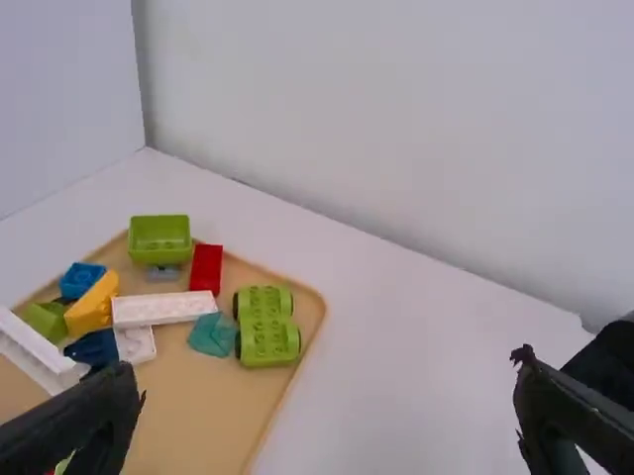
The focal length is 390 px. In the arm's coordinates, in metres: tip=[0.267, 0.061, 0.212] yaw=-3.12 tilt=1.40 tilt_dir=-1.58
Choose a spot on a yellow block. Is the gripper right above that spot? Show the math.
Yellow block: at (89, 316)
Going straight down, the gripper lands: below the image
Error right in the image ≈ -0.179 m
Error up in the image ≈ 0.189 m
Image right, in the arm's axes = (cos(yaw), sin(yaw)) = (cos(-3.12), sin(-3.12)) = (-1.000, -0.022)
Image up, in the arm's axes = (-sin(yaw), cos(yaw)) = (0.022, -1.000)
Move = error right * image right + error up * image up = -0.179 * (-1.000, -0.022) + 0.189 * (0.022, -1.000) = (0.183, -0.185) m
Goal = tip + move = (0.267, 0.061) + (0.183, -0.185) = (0.450, -0.124) m
Length of the move = sqrt(0.183^2 + (-0.185)^2) = 0.260 m
Lined up (within 0.02 m)? 0.260 >= 0.02, so no
